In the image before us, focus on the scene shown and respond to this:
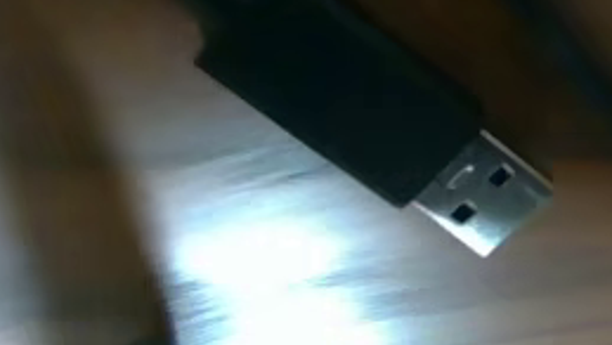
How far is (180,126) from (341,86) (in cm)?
1.8

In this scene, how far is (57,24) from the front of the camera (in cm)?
8.2

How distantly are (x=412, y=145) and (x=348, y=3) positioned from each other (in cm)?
1.7

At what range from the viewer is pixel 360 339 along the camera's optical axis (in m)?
0.10

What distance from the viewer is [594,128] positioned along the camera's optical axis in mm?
86

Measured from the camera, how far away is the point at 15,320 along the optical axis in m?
0.10

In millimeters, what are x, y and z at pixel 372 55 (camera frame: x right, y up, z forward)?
(7, 12, 81)

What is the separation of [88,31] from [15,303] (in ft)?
0.11

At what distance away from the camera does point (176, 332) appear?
9.9cm

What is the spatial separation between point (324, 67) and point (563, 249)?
39 mm

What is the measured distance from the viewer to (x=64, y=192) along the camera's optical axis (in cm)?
9.1

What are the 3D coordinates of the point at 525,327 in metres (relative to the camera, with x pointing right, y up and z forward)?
(0.029, -0.021, 0.099)

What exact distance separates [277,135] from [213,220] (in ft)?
0.04

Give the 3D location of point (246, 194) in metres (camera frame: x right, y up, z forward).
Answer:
(-0.006, -0.002, 0.091)

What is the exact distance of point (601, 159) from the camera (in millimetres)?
88

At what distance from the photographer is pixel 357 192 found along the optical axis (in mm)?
90

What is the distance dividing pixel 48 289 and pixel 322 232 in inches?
1.24

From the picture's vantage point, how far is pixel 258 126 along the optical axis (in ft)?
0.28
